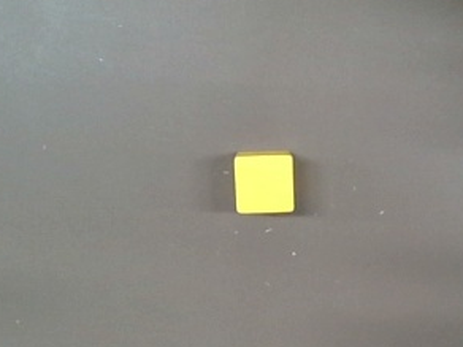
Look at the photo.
Question: Width across the yellow block, please. I need it in m.
Answer: Side to side, the width of the yellow block is about 0.050 m.

